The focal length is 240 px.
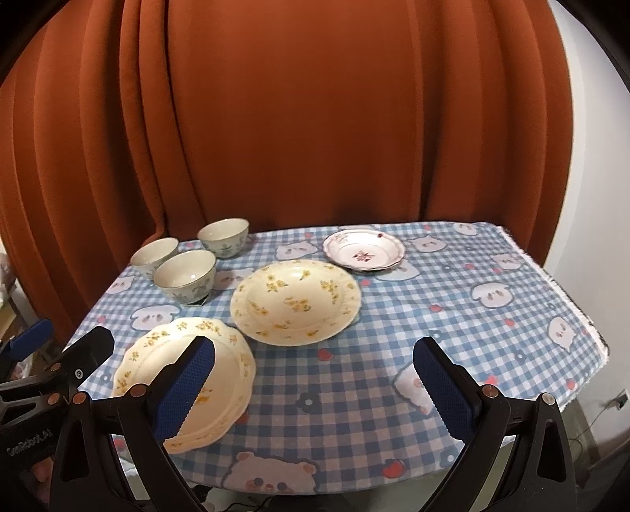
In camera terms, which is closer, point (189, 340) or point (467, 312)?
point (189, 340)

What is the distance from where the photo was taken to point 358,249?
1.793 ft

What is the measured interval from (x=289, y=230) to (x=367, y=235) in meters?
0.219

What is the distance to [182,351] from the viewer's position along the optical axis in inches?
12.38

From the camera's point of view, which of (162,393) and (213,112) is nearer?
(162,393)

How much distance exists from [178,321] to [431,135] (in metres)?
0.720

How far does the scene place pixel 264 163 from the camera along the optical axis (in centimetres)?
55.1

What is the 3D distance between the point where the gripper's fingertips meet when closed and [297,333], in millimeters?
193

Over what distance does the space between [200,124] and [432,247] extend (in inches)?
25.92

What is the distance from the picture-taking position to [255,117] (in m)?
0.478

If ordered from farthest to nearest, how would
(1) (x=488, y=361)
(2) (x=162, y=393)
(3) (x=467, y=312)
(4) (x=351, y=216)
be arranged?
(4) (x=351, y=216) > (3) (x=467, y=312) > (1) (x=488, y=361) > (2) (x=162, y=393)

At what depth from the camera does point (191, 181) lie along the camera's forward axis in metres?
0.554

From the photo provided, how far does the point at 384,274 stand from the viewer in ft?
1.564

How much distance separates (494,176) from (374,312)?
637 mm

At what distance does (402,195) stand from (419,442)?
1.922 ft

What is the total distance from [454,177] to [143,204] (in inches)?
37.59

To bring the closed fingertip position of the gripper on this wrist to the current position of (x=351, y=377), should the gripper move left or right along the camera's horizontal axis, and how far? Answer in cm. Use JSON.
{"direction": "right", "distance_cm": 4.9}

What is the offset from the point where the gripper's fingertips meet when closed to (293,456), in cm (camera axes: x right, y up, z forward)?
(-2.2, -16.4, 7.5)

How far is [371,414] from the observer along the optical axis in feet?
0.799

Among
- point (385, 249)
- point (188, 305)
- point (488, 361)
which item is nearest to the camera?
point (488, 361)

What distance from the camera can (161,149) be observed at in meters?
0.470

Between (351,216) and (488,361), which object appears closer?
(488,361)

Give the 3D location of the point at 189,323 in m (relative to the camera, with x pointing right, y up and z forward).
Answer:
(-0.190, -0.082, 0.335)

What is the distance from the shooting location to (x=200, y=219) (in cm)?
62.1

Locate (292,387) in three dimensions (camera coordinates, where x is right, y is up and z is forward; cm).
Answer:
(-2.6, -15.0, 28.2)

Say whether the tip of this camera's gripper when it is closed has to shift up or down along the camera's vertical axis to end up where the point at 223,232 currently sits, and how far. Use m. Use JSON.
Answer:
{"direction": "up", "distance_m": 0.130}

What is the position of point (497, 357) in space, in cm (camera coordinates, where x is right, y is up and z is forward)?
(28.4, -13.5, 27.5)
